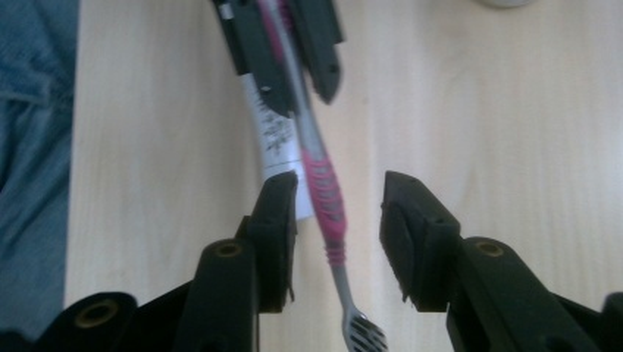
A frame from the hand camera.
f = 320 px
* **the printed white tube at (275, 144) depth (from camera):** 0.17 m
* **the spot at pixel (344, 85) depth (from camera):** 0.21 m
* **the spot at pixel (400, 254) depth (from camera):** 0.09 m
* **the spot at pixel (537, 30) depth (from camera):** 0.21 m
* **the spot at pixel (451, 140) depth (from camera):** 0.21 m
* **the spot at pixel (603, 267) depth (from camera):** 0.21 m
